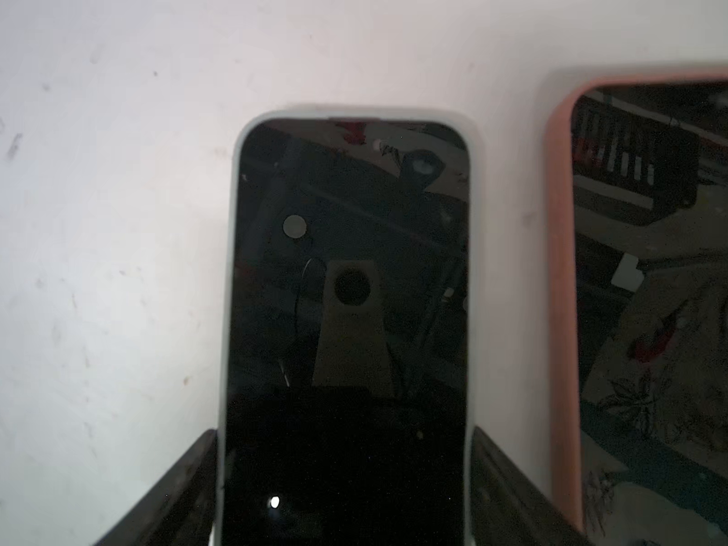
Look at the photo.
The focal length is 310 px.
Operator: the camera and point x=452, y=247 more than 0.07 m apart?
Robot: yes
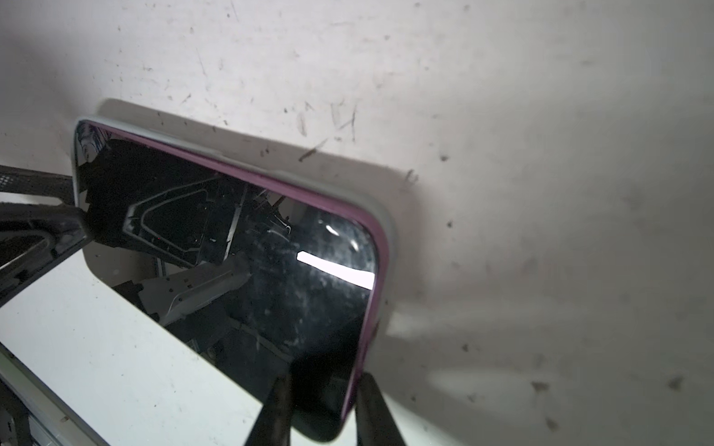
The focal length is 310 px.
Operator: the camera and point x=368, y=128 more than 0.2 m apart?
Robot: no
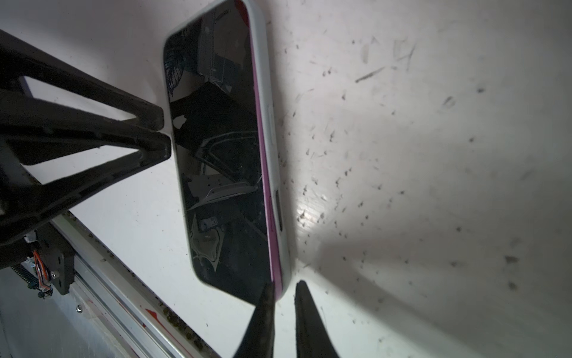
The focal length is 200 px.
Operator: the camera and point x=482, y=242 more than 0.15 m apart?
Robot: no
